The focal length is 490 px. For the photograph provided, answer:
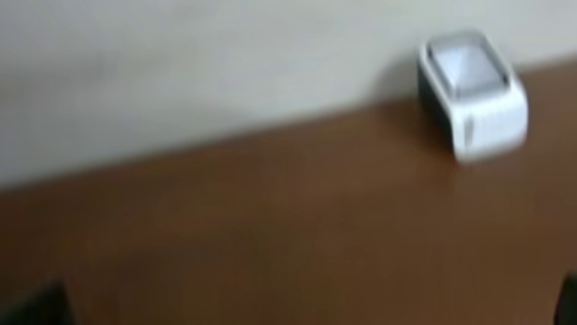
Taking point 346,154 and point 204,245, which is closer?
point 204,245

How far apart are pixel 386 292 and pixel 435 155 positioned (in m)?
0.188

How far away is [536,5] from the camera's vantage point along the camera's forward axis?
0.583m

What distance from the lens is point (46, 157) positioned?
0.636 meters

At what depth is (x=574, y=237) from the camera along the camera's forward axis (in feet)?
1.459

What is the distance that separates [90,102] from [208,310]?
29.4 cm

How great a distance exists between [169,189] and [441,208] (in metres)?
0.312

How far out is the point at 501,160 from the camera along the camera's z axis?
533mm

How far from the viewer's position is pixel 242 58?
58.1 centimetres

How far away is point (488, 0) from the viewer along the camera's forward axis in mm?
571

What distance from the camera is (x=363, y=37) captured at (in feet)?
1.911

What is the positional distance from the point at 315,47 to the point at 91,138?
300 millimetres

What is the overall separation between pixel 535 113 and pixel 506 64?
8.9 cm

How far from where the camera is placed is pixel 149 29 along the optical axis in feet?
1.790

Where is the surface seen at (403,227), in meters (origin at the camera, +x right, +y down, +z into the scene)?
(0.115, 0.064, 0.491)

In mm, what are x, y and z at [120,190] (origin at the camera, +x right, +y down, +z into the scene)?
(-201, 33, 611)

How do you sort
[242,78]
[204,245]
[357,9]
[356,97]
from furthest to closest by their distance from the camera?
[356,97] → [242,78] → [357,9] → [204,245]

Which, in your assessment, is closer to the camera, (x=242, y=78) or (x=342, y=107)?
(x=242, y=78)

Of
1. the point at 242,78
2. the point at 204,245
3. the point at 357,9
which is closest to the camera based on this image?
the point at 204,245

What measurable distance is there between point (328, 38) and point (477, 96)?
0.184 meters

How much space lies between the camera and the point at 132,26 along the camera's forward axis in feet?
1.774

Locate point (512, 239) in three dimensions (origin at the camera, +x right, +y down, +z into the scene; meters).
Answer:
(0.211, 0.072, 0.456)

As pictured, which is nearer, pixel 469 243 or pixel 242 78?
pixel 469 243
